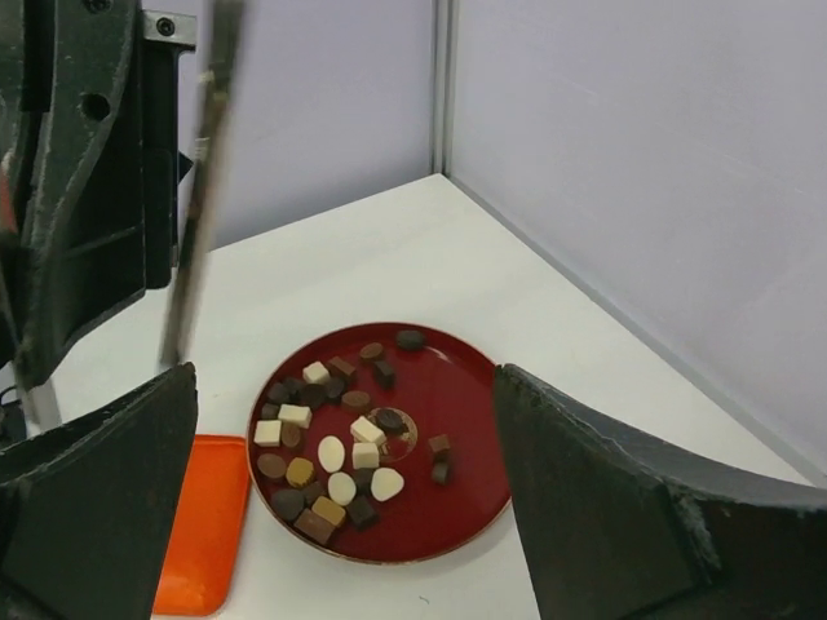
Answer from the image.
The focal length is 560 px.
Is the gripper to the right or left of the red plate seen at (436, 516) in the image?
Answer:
left
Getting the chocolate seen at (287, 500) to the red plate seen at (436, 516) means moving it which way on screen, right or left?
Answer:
right
